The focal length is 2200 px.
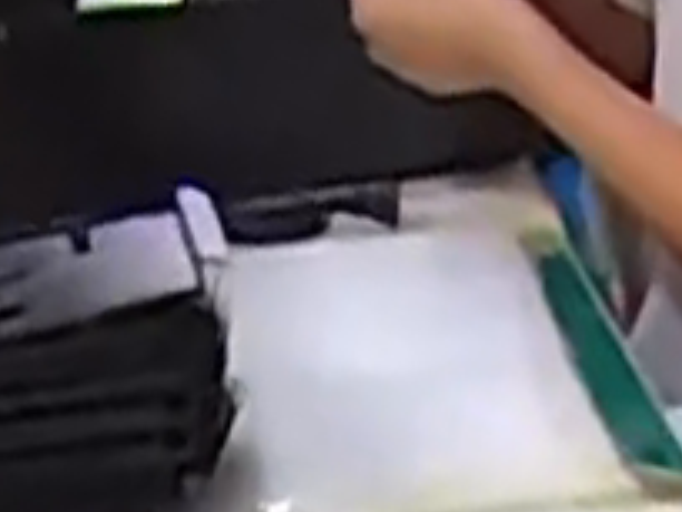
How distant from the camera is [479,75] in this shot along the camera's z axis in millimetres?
1202

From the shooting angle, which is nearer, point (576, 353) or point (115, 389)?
point (115, 389)

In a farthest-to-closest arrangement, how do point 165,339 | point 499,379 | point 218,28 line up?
point 218,28, point 499,379, point 165,339

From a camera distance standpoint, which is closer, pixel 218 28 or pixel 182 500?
pixel 182 500

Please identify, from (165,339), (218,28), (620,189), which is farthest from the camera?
(218,28)

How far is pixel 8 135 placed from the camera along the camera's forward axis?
134.5cm

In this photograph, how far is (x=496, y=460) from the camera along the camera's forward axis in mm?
1028

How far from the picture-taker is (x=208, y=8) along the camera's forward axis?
4.416ft

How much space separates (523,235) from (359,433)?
0.774 ft

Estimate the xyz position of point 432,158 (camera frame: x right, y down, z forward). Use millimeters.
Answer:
(54, -57, 1284)

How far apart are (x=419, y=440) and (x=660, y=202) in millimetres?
201

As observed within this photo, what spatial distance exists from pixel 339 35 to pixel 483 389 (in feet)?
0.94

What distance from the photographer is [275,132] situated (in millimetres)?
1303

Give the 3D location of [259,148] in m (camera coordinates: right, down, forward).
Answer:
(-0.049, -0.064, 1.320)

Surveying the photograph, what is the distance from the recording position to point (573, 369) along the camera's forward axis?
1.06m

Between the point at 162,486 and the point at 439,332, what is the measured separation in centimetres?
19.6

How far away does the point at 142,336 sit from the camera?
2.959ft

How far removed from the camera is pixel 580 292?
1.18 meters

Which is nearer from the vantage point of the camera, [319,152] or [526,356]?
[526,356]

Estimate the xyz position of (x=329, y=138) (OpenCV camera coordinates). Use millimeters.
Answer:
(-7, -69, 1291)

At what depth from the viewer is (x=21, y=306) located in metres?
0.90

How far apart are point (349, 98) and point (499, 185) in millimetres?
108

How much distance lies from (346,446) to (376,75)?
0.833 ft
